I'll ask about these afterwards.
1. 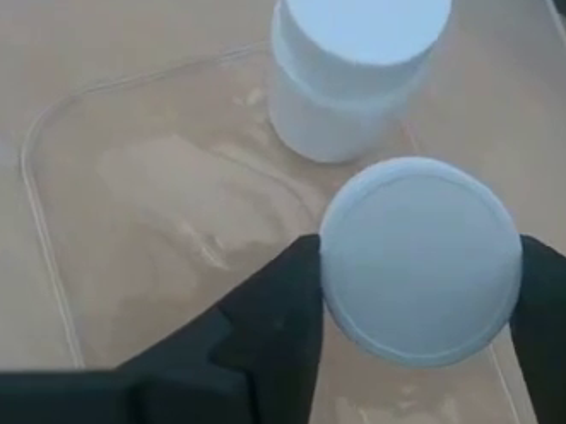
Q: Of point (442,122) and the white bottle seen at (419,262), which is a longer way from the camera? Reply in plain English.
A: Point (442,122) is the more distant one.
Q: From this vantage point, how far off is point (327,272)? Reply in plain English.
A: 9.9 centimetres or so.
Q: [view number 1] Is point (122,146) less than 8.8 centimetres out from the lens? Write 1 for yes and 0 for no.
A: 0
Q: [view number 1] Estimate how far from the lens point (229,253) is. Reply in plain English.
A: I'd say 17.6 centimetres.
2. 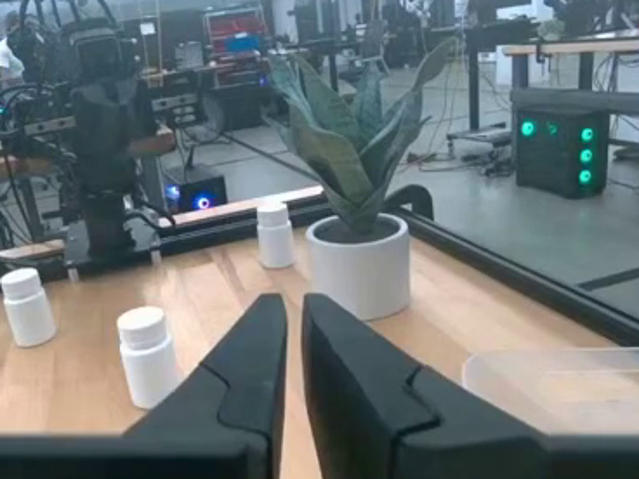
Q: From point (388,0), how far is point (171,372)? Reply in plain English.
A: roughly 477.9 centimetres
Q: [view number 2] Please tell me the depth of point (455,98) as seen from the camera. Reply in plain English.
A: Depth: 489.1 centimetres.
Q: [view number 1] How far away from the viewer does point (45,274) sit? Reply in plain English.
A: Roughly 17.3 centimetres from the viewpoint.
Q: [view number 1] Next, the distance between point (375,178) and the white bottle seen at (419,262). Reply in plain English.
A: Around 1.7 centimetres, point to point.
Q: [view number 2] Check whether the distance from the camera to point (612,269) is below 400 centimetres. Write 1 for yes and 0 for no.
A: 1
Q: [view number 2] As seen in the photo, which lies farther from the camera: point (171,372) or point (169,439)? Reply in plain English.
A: Point (171,372) is farther.
